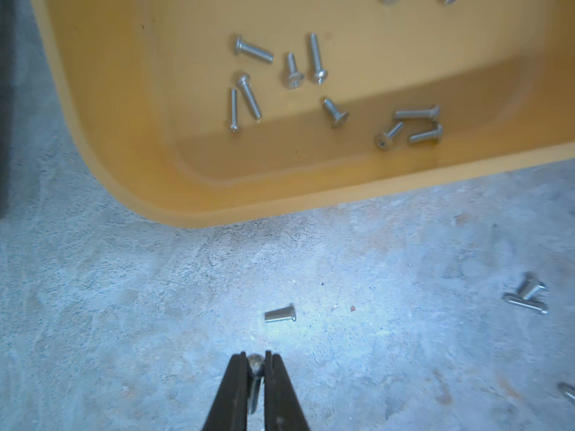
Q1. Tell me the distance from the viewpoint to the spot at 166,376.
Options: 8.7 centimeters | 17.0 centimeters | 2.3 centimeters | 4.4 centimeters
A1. 17.0 centimeters

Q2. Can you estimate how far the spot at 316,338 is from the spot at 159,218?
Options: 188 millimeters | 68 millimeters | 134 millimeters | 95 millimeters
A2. 134 millimeters

